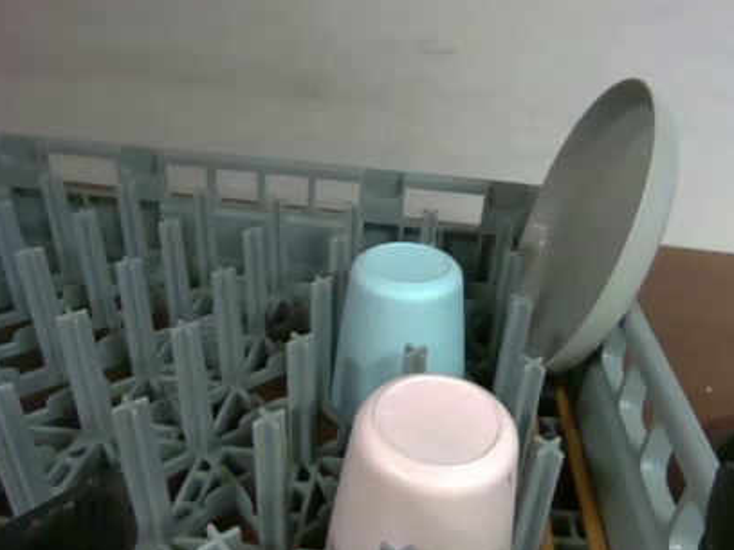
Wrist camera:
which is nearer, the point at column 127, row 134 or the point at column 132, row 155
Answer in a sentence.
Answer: The nearer one is the point at column 132, row 155.
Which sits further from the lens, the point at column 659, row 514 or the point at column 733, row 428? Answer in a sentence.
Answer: The point at column 733, row 428 sits farther back.
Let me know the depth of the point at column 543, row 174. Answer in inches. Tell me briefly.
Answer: Close to 23.1 inches.
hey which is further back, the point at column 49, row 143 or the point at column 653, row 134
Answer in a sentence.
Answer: The point at column 49, row 143 lies farther out.
